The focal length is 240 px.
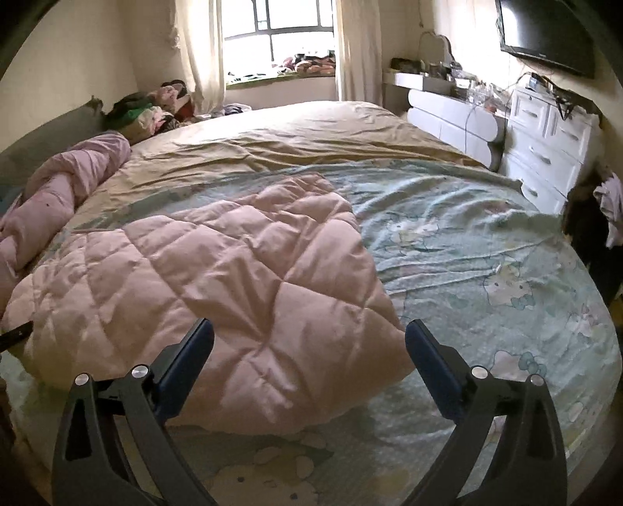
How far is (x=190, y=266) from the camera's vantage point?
18.8 centimetres

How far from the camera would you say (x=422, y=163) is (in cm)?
48.5

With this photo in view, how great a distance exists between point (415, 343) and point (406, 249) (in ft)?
0.730

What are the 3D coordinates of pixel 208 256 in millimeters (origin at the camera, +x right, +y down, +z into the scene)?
(-88, 1, 196)

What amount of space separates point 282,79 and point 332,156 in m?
2.295

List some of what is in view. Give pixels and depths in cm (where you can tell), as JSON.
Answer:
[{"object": "mint cartoon-print sheet", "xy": [487, 253], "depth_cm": 27.8}, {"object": "wall television", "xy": [545, 31]}, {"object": "tan cover", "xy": [291, 132], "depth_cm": 77.9}]

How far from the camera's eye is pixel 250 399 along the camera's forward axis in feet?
0.431

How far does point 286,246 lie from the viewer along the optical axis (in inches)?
7.90

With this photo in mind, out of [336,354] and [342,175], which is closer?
[336,354]

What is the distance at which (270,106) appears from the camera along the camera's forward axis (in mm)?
2248

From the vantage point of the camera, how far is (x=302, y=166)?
0.510m

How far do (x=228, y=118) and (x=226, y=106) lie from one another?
1048 mm

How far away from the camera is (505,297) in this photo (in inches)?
8.72

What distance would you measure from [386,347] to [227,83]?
9.482 ft

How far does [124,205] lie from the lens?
514 mm

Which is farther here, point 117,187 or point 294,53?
point 294,53

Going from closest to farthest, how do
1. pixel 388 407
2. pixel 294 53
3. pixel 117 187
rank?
pixel 388 407 → pixel 117 187 → pixel 294 53

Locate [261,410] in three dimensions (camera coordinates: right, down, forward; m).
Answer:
(-0.031, 0.101, 0.130)
